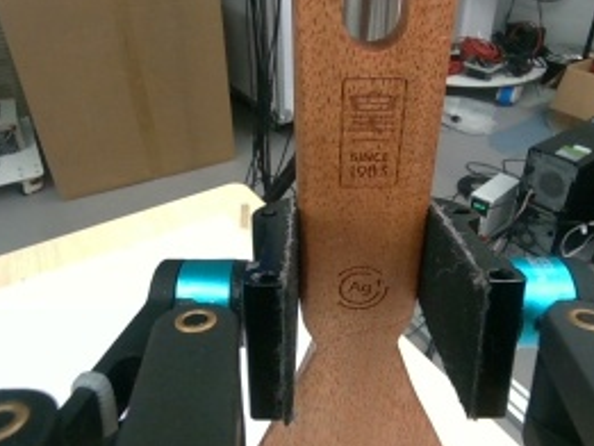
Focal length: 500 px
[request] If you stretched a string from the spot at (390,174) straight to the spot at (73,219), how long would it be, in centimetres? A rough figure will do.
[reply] I get 195 cm.
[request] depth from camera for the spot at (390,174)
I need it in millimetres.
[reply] 87 mm from the camera.
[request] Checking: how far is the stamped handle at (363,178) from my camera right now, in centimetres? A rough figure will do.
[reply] Estimated at 9 cm.
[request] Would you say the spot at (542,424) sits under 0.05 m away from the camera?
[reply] No
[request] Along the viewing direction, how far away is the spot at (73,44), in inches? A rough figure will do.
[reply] Roughly 66 in from the viewpoint.
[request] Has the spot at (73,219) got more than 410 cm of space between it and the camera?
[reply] No
